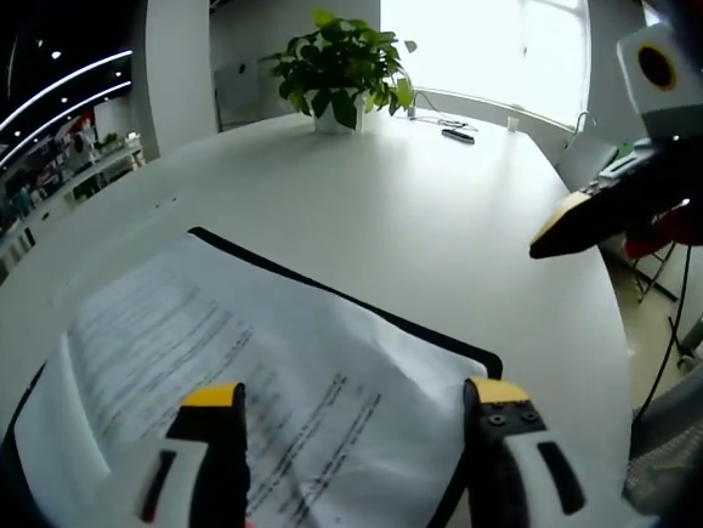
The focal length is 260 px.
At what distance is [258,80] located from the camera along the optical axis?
2.221 meters

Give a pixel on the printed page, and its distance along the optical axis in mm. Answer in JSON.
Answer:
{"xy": [194, 342], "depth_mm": 133}

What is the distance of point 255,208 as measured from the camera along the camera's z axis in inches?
11.18

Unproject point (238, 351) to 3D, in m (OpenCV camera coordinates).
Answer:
(-0.065, 0.050, 0.131)

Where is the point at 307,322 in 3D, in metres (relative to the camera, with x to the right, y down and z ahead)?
(-0.026, 0.034, 0.147)

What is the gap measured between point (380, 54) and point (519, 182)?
0.451m

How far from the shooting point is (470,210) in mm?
280

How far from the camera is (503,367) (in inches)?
5.02

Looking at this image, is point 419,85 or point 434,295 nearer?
point 434,295

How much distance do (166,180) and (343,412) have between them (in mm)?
567

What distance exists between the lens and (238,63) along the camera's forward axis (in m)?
2.117

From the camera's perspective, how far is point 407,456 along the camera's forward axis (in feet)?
0.279

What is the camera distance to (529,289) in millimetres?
177

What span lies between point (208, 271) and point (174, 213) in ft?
0.612

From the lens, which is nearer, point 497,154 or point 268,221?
point 268,221

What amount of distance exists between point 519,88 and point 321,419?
2.314 meters

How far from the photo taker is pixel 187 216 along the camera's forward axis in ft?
0.917
